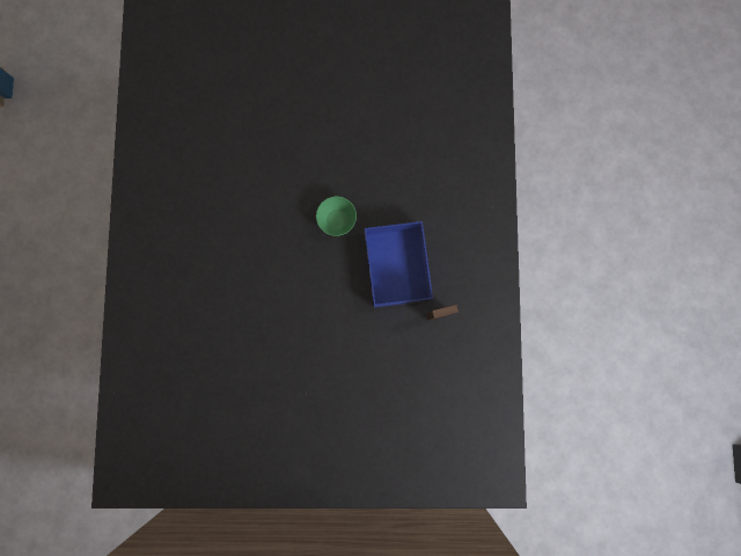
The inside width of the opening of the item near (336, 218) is 8.0 centimetres.
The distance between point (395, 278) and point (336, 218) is 17.8 centimetres.
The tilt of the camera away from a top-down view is 7 deg.
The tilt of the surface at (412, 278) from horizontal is 0 deg.
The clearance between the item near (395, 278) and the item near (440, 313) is 2.4 centimetres.
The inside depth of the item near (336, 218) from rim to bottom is 3.2 centimetres.
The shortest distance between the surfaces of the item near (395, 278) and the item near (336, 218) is 2.3 centimetres.
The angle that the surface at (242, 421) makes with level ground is 0 deg.
